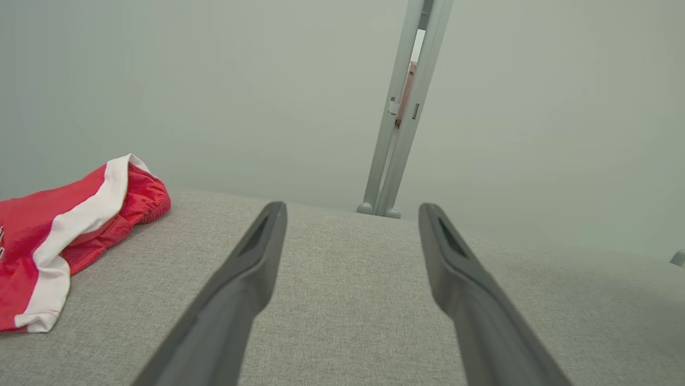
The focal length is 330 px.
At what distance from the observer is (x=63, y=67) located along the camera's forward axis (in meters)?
0.656

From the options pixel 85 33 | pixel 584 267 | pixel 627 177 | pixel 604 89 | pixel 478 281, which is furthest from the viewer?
pixel 627 177

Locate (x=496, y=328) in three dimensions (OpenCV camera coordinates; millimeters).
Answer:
(31, 27, 65)

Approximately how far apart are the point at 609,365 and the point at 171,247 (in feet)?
1.436

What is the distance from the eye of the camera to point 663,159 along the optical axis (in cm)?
81.7

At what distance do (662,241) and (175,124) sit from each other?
4.426 feet

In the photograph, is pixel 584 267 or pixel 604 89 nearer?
pixel 584 267

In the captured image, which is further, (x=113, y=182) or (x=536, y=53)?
(x=536, y=53)

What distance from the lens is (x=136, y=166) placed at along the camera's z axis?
15.28 inches

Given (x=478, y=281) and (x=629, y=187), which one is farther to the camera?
(x=629, y=187)

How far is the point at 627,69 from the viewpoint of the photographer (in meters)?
0.718

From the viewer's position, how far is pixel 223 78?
0.691m

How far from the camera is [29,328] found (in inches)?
8.92

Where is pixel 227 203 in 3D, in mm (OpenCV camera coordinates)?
(-157, 15, 454)

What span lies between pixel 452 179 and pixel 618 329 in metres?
0.498

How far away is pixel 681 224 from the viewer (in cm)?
90.8

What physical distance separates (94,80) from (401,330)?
2.533 ft

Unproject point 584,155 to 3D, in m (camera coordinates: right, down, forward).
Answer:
(0.594, -0.092, 0.800)

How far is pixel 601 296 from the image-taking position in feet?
1.320

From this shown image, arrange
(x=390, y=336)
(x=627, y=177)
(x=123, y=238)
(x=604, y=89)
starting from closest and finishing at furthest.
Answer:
1. (x=390, y=336)
2. (x=123, y=238)
3. (x=604, y=89)
4. (x=627, y=177)

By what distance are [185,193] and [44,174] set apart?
562 millimetres

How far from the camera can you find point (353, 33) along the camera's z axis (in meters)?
0.671

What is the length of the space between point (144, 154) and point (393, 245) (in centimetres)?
63.0
